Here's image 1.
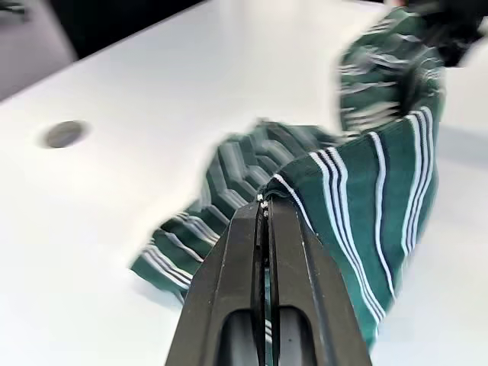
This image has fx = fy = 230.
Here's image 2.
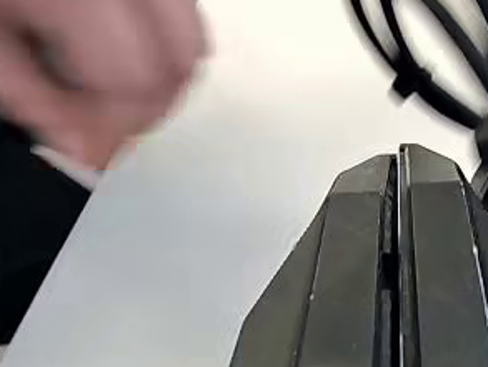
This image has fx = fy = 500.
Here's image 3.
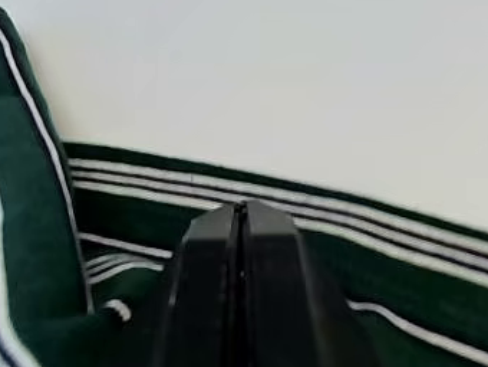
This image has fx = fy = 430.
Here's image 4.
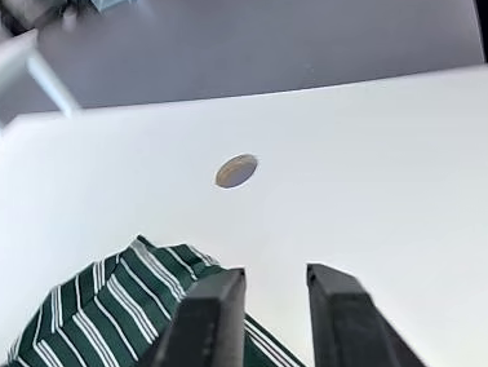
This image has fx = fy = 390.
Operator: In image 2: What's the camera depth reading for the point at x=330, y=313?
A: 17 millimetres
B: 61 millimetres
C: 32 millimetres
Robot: B
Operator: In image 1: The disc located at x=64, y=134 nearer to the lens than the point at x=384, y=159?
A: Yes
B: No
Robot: B
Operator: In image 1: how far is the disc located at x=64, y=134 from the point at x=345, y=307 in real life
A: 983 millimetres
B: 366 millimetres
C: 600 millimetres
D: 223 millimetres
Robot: B
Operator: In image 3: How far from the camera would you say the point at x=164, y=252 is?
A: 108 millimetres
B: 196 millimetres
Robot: A
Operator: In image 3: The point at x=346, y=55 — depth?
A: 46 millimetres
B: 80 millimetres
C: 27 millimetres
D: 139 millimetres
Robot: D
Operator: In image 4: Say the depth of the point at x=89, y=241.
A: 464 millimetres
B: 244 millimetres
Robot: A
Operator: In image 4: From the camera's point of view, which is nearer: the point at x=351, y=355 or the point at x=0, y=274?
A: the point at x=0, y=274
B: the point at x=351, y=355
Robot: B
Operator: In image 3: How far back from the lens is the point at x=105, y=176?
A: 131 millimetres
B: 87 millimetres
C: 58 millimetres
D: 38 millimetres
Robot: A
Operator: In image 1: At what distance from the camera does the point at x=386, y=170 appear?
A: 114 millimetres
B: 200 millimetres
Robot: A
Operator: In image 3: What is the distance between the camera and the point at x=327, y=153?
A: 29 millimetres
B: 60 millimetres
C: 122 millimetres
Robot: C
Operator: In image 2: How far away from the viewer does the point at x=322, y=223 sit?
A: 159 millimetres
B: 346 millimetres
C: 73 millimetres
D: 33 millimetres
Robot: C
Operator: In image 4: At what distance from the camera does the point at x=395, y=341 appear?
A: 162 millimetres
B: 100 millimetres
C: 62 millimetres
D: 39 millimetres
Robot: C
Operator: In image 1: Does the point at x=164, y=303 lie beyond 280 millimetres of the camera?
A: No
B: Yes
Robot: A
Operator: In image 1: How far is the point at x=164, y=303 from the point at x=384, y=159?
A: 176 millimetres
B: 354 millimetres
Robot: A
